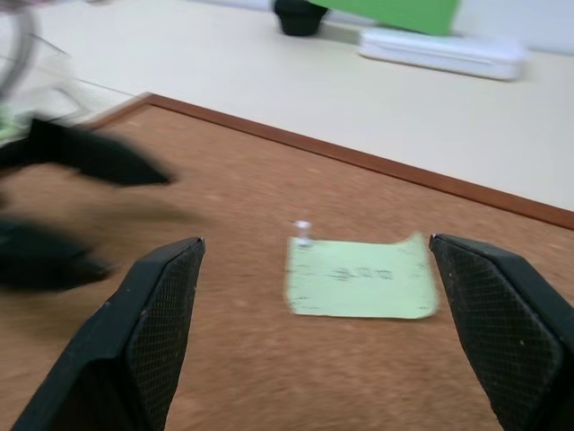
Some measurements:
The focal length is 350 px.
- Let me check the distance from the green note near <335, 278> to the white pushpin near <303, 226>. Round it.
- about 3 cm
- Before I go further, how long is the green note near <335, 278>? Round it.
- about 7 cm
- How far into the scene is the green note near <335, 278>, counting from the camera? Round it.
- about 18 cm
